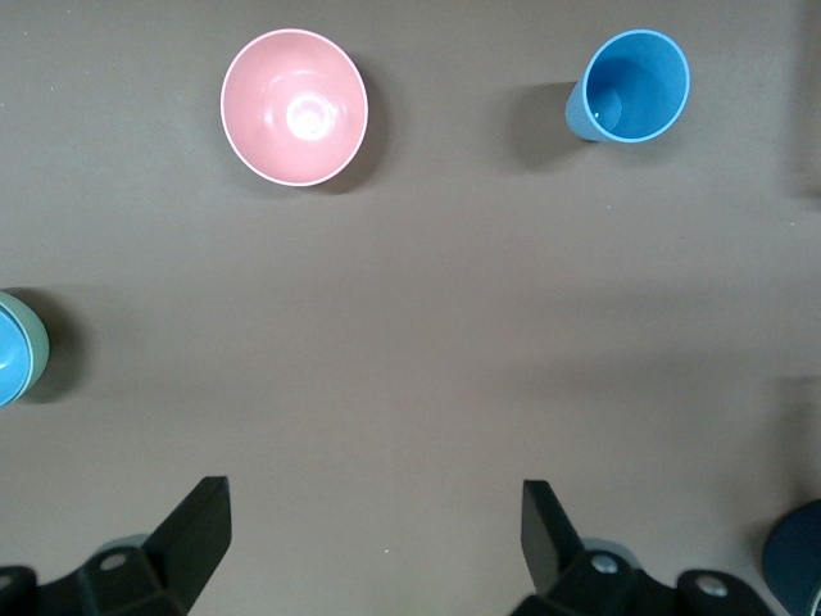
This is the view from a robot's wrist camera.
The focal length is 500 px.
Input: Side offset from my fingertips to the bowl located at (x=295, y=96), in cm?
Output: left 10.4
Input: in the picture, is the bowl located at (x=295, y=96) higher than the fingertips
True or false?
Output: True
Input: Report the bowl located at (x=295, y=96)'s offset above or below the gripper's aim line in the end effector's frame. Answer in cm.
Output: up 23.3
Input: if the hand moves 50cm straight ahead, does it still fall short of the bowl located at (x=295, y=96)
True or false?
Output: False
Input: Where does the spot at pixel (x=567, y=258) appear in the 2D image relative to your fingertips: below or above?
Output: Above
